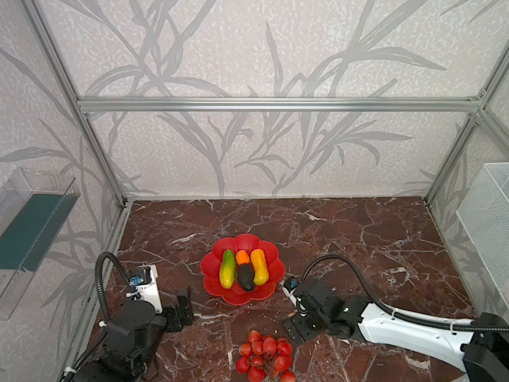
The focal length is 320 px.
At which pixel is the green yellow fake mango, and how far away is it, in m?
(227, 266), 1.005 m
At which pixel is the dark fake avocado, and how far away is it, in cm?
(246, 274), 97.8 cm
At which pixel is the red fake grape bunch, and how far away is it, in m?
(262, 356), 0.840 m
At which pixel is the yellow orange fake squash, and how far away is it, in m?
(261, 275), 0.980 m
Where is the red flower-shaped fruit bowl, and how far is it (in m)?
(210, 266), 1.014 m
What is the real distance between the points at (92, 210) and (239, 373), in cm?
71.9
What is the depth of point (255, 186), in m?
1.246
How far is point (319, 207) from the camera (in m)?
1.221
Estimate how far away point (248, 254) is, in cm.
103.9
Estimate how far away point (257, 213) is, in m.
1.194
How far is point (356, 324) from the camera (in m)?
0.593
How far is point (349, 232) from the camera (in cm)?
114.8
